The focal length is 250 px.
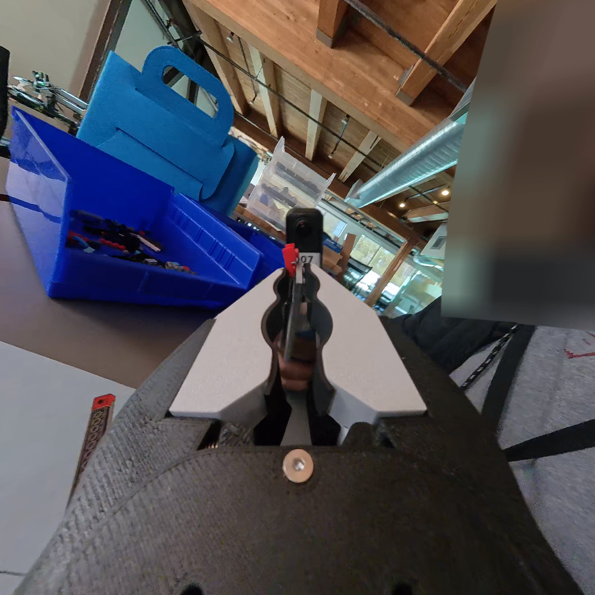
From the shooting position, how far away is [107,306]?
0.24 m

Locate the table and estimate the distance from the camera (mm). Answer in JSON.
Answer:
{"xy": [48, 418], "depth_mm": 133}

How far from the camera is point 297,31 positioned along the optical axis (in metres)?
3.10

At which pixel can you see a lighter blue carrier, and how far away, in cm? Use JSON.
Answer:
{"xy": [167, 129], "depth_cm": 50.9}

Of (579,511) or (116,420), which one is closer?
(116,420)

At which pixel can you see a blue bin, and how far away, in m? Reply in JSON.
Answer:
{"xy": [129, 283], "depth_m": 0.230}

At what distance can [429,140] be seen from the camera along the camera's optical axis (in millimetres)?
2632

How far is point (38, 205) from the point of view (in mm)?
226

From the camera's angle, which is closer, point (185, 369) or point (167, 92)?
point (185, 369)

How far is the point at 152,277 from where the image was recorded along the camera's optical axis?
24.3 centimetres

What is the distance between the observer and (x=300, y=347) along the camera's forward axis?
0.838 ft

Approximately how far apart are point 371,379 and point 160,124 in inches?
25.43

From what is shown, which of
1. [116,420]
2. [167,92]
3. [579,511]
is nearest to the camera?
[116,420]

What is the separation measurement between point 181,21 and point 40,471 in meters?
6.74

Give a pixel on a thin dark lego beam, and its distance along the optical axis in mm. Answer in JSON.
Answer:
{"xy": [294, 309], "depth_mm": 154}

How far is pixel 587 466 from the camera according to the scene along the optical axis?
0.19m

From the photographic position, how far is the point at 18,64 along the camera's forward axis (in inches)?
114.70

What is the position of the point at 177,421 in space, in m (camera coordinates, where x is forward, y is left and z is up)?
(0.062, 0.030, -0.031)

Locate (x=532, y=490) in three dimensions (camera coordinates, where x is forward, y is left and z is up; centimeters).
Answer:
(21.0, -19.7, -16.2)

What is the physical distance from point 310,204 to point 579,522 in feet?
5.85

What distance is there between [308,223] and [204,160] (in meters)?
0.39
